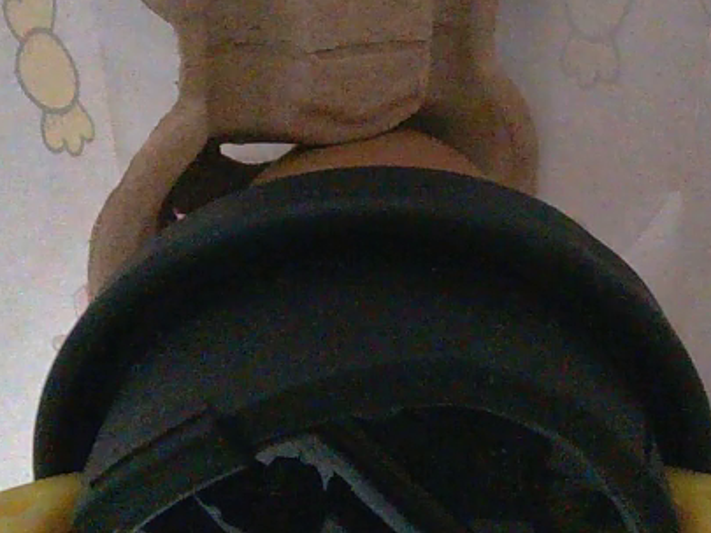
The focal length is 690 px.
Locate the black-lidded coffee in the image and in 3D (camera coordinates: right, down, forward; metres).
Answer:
(373, 326), at (0.002, 0.006, 0.067)

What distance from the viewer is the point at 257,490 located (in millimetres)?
72

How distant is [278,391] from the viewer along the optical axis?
0.209 feet

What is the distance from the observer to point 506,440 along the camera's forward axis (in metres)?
0.070

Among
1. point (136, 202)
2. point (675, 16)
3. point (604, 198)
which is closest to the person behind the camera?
point (136, 202)

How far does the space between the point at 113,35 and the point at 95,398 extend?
0.383 ft

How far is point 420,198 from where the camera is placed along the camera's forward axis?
75 millimetres

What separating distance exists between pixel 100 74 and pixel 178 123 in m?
0.083

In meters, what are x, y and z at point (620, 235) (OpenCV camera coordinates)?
(0.074, -0.009, 0.190)

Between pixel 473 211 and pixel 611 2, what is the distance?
11.5cm

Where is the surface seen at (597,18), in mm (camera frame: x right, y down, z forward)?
(59, -61, 164)

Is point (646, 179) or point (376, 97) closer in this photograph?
point (376, 97)

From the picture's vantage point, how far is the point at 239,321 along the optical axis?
74 mm

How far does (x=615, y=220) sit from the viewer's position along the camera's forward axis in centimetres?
18.8

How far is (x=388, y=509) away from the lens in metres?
0.072

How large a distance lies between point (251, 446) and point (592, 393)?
34 mm

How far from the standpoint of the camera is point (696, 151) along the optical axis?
0.177m

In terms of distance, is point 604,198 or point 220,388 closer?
point 220,388
